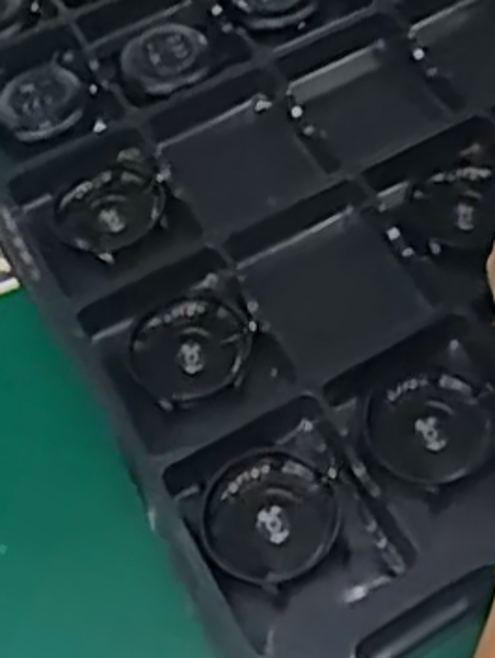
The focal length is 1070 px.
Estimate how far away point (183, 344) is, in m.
0.377
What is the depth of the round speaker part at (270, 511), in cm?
34.5
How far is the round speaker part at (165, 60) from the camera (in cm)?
46.4
